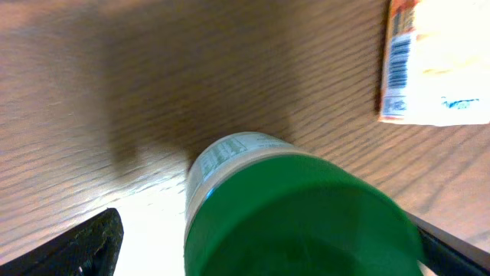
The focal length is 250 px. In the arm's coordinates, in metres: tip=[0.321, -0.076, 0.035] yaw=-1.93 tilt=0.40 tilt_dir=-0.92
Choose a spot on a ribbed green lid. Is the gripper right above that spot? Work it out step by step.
Ribbed green lid: pixel (293, 219)
Going straight down, the gripper lands at: (225, 191)
Error right in the image ≈ 0.006 m
Error up in the image ≈ 0.017 m (as if seen from straight overhead; perspective puts the point's pixel below the landing spot)
Image right, in the arm's axes = (cos(yaw), sin(yaw)) = (cos(-1.93), sin(-1.93)) = (-0.352, -0.936)
Image up, in the arm's axes = (-sin(yaw), cos(yaw)) = (0.936, -0.352)
Move = error right * image right + error up * image up = 0.006 * (-0.352, -0.936) + 0.017 * (0.936, -0.352) = (0.014, -0.012) m
Target = tip + move = (0.321, -0.076) + (0.014, -0.012) = (0.335, -0.088) m
Length of the move = sqrt(0.014^2 + (-0.012)^2) = 0.018 m
Lined up (within 0.02 m)? 0.018 < 0.02, so yes
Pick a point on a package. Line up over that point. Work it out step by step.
Package: pixel (436, 66)
Going straight down, the gripper lands at: (225, 191)
Error right in the image ≈ 0.106 m
Error up in the image ≈ 0.069 m
Image right, in the arm's axes = (cos(yaw), sin(yaw)) = (cos(-1.93), sin(-1.93)) = (-0.352, -0.936)
Image up, in the arm's axes = (-sin(yaw), cos(yaw)) = (0.936, -0.352)
Move = error right * image right + error up * image up = 0.106 * (-0.352, -0.936) + 0.069 * (0.936, -0.352) = (0.027, -0.124) m
Target = tip + move = (0.321, -0.076) + (0.027, -0.124) = (0.348, -0.200) m
Length of the move = sqrt(0.027^2 + (-0.124)^2) = 0.127 m
Lined up to begin with (within 0.02 m)? 0.127 >= 0.02, so no
